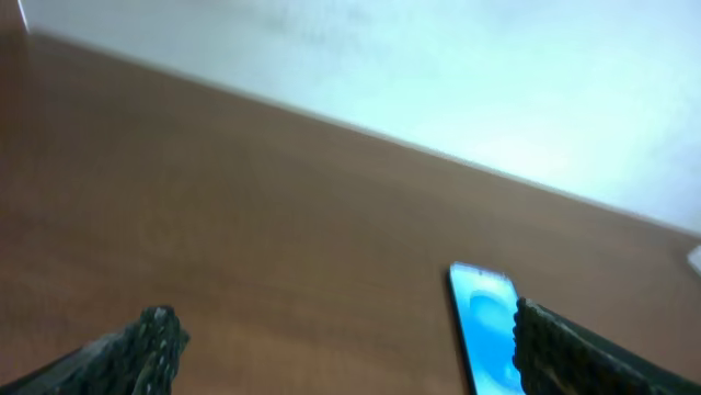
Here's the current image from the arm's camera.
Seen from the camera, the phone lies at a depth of 14.2 in.
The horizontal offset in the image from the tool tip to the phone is 5.3 in to the right.
